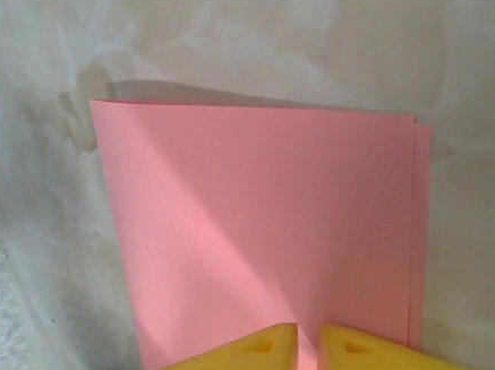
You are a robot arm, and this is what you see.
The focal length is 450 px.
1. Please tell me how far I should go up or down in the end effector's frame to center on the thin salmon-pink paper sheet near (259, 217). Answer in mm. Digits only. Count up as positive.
24
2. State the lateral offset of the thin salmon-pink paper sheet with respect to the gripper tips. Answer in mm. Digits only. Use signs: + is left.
12
